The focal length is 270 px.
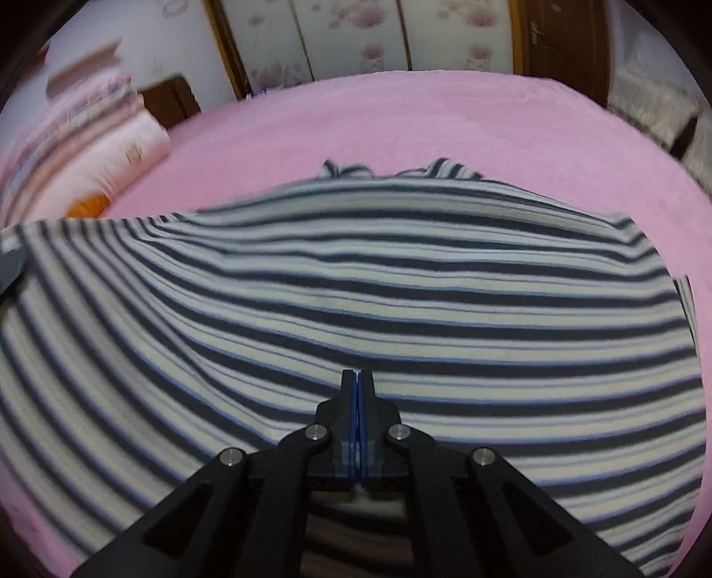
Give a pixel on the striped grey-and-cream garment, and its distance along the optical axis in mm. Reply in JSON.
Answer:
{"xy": [400, 289], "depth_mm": 136}

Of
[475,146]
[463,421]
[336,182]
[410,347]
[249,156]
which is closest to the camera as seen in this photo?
[463,421]

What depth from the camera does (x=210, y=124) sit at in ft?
2.84

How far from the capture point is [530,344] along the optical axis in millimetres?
107

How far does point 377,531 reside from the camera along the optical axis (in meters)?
0.08

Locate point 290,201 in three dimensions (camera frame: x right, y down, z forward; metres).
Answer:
(-0.051, -0.081, 0.196)

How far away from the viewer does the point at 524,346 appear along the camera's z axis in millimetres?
107

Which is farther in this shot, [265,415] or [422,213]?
[422,213]

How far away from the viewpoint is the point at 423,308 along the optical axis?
12.8cm

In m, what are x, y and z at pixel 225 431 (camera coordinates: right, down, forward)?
(-0.061, 0.058, 0.106)

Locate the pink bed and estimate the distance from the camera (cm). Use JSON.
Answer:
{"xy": [445, 111], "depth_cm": 34.5}

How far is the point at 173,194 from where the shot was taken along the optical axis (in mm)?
363

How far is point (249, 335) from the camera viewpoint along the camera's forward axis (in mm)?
136

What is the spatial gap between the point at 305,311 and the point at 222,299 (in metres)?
0.06

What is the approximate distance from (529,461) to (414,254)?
12.2 centimetres

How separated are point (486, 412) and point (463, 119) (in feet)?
1.30

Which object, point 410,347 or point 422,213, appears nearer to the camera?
point 410,347

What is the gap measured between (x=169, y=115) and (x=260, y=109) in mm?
913

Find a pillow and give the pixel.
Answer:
[89,133]

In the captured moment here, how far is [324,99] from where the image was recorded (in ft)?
1.89
